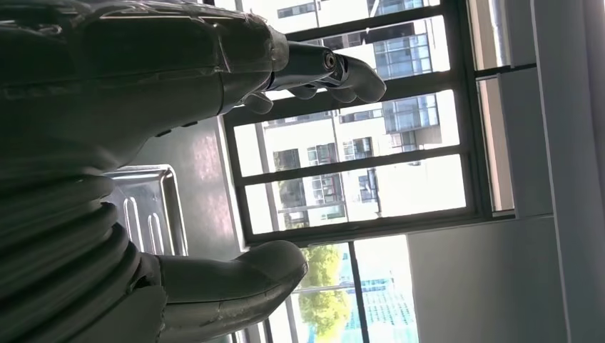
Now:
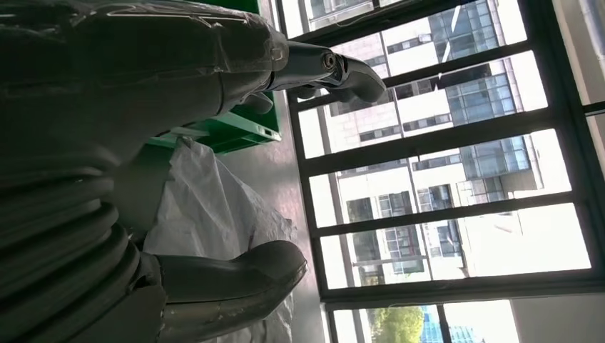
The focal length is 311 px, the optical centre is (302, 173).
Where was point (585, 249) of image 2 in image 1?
[463, 191]
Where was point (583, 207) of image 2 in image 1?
[466, 158]
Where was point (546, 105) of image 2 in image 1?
[448, 68]
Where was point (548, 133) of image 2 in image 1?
[447, 94]
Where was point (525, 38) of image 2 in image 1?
[438, 2]
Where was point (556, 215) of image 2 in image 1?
[447, 164]
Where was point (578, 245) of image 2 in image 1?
[459, 188]
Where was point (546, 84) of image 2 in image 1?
[450, 49]
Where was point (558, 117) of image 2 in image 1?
[456, 80]
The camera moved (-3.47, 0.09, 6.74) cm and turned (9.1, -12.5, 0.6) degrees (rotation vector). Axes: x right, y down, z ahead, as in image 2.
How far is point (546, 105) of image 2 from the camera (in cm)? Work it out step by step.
Same point in image 1: (448, 68)
Lens distortion: small
Without the rotation = (448, 68) rotated by (-9.1, 12.5, -0.6) degrees = (532, 108)
Parallax in x = 532 - 546 = -14 px
Pixels from centre = 532 - 302 = 230 px
Depth = (focal length · move right - pixels from centre · move ahead) / parallax = (311 · (-3.47) - 230 · 6.74) / (-14) = (-1079.17 - 1550.2) / (-14) = -2629.37 / (-14) = 187.8 cm
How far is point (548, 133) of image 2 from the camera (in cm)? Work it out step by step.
Same point in image 1: (447, 94)
Lens distortion: small
Without the rotation = (447, 94) rotated by (-9.1, 12.5, -0.6) degrees = (534, 136)
Parallax in x = 534 - 548 = -14 px
Pixels from centre = 534 - 302 = 232 px
Depth = (focal length · move right - pixels from centre · move ahead) / parallax = (311 · (-3.47) - 232 · 6.74) / (-14) = (-1079.17 - 1563.68) / (-14) = -2642.85 / (-14) = 188.8 cm
